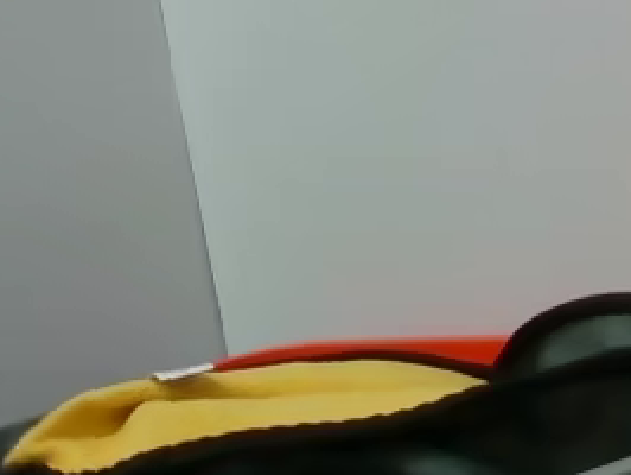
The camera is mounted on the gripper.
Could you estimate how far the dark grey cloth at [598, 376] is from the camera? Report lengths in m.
0.490 m
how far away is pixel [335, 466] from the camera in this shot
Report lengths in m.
0.478 m
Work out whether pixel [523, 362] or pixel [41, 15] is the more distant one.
pixel [41, 15]
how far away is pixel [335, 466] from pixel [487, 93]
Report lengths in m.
0.254 m
